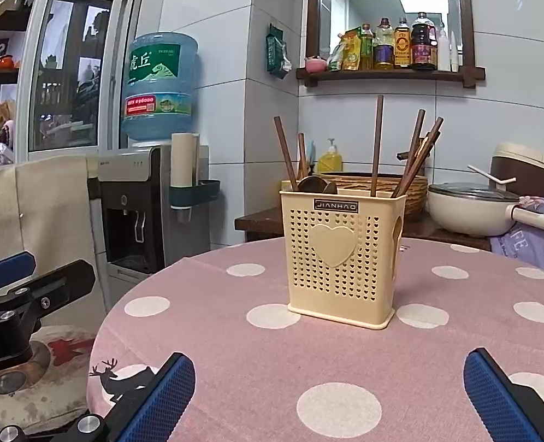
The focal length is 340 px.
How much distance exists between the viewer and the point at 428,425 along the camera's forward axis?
0.662ft

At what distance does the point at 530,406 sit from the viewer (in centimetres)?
5.8

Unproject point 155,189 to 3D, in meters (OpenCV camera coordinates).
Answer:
(-0.368, -0.103, 1.015)

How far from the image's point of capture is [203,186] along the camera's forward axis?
1.07 meters

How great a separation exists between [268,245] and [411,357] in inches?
19.54

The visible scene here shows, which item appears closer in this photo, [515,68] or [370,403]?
[370,403]

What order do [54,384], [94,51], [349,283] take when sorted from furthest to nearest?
[94,51], [54,384], [349,283]

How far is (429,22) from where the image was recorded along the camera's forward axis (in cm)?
101.5

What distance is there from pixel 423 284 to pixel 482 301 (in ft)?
0.35

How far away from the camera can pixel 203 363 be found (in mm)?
314

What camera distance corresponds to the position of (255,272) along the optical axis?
1.931 ft

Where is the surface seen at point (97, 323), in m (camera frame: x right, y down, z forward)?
(-0.715, 0.380, 1.171)

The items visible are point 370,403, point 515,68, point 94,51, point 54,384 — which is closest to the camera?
point 370,403

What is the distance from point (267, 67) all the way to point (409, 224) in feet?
2.51

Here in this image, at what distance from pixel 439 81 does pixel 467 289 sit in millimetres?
1010

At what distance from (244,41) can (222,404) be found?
3.759 ft

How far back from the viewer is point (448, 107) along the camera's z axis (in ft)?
3.71

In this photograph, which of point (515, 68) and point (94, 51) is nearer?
point (515, 68)

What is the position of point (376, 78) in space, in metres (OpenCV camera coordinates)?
(0.403, -0.596, 1.252)

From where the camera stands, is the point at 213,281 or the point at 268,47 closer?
the point at 213,281

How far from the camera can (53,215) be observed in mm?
999

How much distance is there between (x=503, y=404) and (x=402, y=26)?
4.562 ft

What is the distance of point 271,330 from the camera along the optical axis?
0.38m
